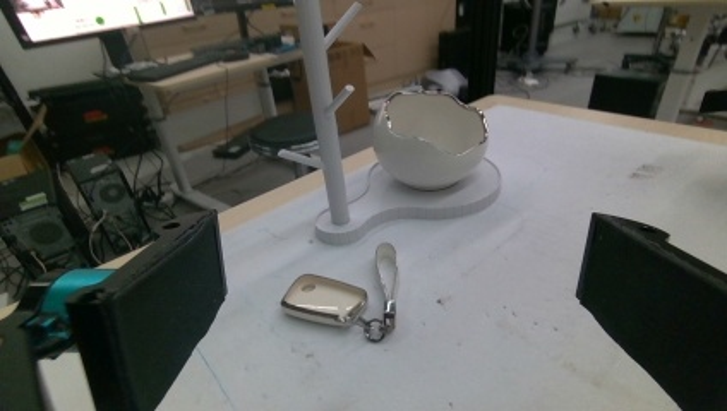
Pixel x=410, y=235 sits 39.7 cm from the camera.
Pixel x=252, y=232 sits 42.7 cm from the camera.
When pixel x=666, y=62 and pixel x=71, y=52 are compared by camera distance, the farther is pixel x=666, y=62.
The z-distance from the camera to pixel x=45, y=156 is 228.1 cm.
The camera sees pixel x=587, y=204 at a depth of 41.7 cm.
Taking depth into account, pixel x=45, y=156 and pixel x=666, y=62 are 460.9 cm apart.
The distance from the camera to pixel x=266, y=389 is 25.8 cm.
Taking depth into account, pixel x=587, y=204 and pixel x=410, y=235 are 20.6 cm apart.
